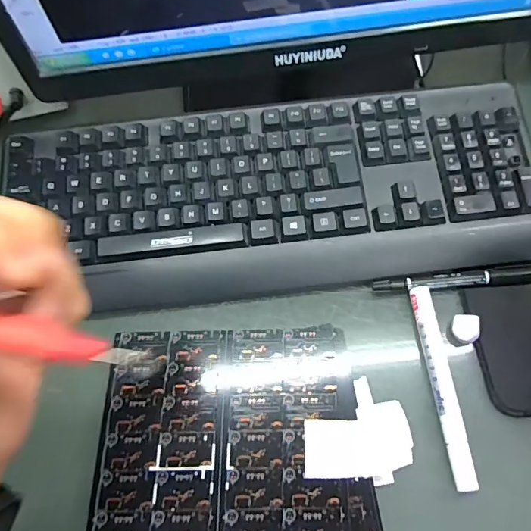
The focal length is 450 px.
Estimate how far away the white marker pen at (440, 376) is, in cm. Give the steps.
Edges: (416, 286), (469, 492)
True size parallel to the image plane ≈ 15.4 cm
Size in pixels = √((469 - 416)² + (492 - 286)²) = 213 px
Depth = focal length × true size / size in pixels = 450 × 15.4 / 213 = 32.5 cm
